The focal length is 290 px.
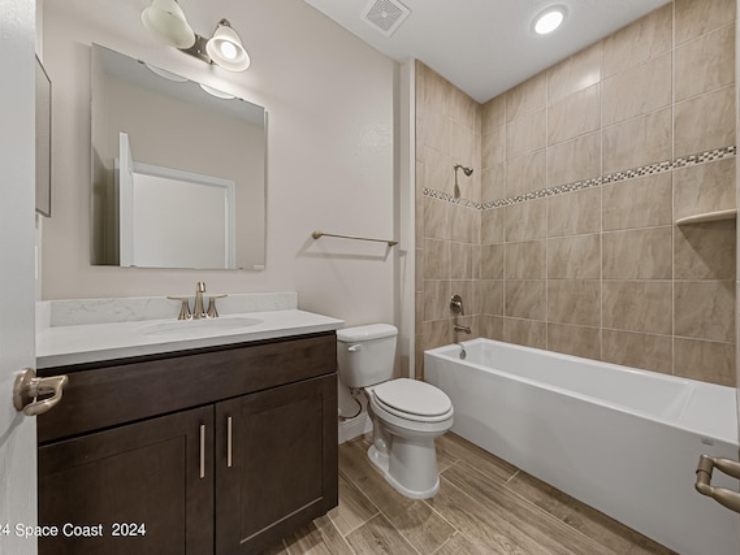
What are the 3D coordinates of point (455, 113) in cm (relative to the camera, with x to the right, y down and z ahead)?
(71, -134, 235)

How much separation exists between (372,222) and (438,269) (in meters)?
0.65

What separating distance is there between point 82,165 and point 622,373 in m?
2.93

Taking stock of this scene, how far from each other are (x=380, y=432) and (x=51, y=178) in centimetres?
188

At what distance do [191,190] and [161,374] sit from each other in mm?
908

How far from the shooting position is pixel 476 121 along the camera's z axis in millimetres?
2535

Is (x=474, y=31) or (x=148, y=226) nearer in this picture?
(x=148, y=226)

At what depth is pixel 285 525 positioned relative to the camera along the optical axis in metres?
1.11

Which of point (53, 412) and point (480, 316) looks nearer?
point (53, 412)

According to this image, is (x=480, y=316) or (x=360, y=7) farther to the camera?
(x=480, y=316)

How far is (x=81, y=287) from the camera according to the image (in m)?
1.17

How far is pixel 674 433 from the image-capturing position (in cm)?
111

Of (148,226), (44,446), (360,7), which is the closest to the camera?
(44,446)

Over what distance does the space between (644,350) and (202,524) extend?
7.66ft

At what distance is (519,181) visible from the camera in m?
2.28

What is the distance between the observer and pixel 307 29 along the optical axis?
1.71 metres

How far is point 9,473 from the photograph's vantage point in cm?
43

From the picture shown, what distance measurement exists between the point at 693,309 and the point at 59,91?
122 inches

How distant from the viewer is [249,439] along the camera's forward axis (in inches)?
40.4

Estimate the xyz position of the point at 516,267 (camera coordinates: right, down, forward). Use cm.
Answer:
(119, -8, 231)

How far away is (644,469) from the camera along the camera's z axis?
1.18 metres

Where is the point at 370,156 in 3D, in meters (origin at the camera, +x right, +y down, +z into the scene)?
(0.01, -0.83, 1.99)

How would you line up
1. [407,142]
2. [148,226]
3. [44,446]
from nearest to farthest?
[44,446] → [148,226] → [407,142]
